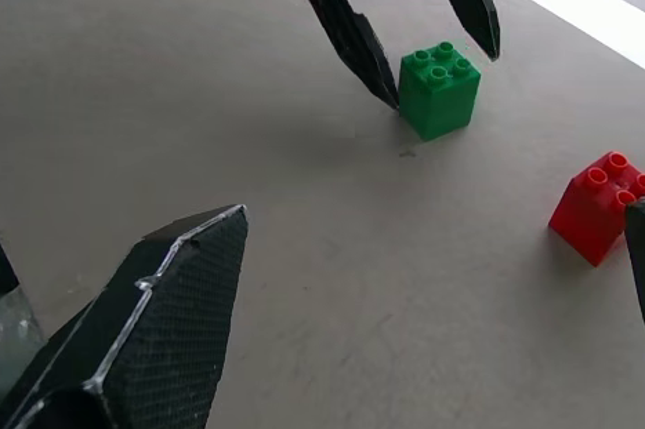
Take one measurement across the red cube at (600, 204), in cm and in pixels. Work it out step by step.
Real size ≈ 4.6 cm
Endpoints: (566, 242), (634, 168)
Size in the image = √((634 − 566)² + (242 − 168)²) = 100 px
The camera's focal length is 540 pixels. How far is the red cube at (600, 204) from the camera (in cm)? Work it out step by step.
Depth = focal length × real size / size in the image = 540 × 4.6 / 100 = 24.8 cm
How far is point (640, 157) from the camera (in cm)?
29.0
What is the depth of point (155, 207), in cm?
24.9
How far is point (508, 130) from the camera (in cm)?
29.7
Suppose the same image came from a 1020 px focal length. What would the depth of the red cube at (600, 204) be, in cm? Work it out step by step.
Depth = focal length × real size / size in the image = 1020 × 4.6 / 100 = 46.9 cm
